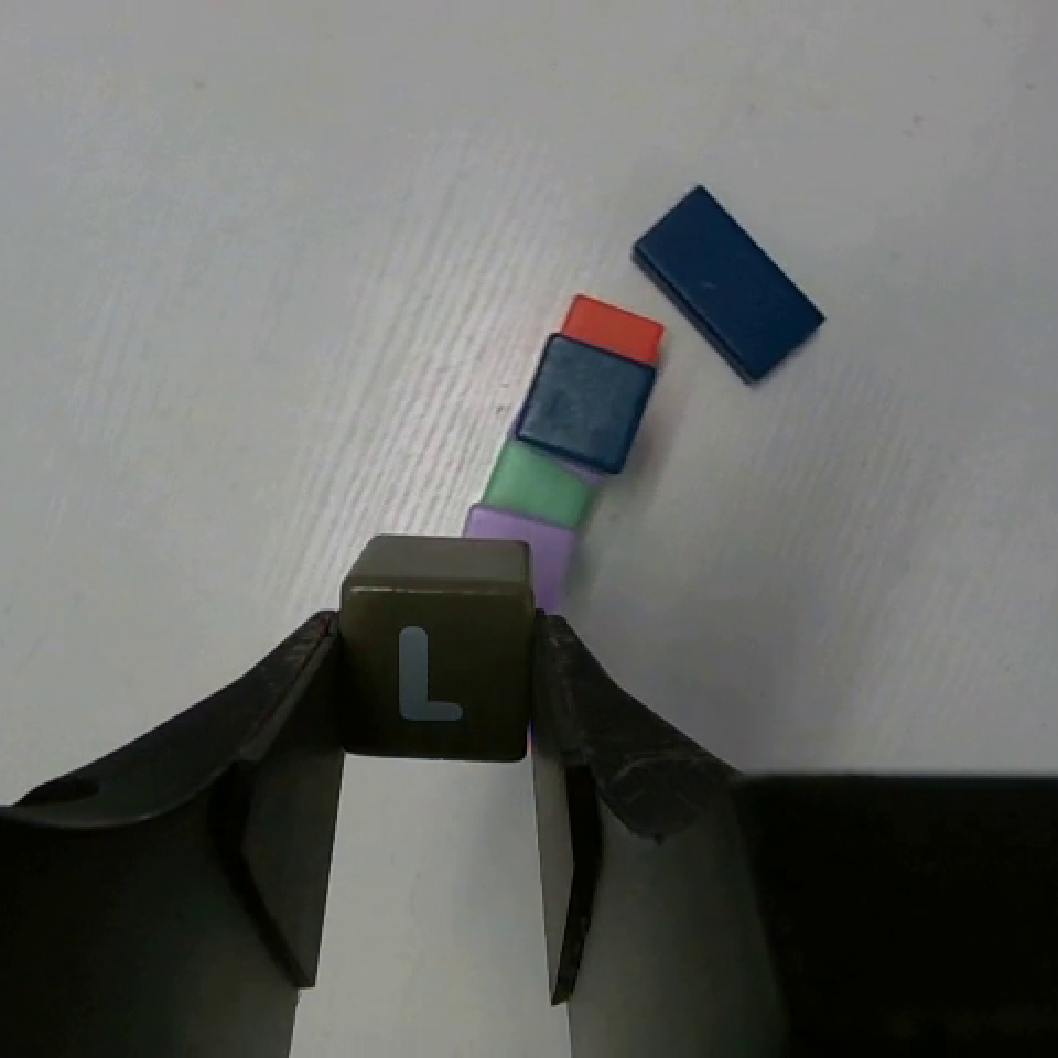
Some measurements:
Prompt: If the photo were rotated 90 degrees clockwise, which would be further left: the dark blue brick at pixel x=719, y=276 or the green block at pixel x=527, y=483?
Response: the green block

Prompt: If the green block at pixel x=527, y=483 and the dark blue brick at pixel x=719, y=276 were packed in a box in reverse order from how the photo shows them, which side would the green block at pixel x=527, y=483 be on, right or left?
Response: right

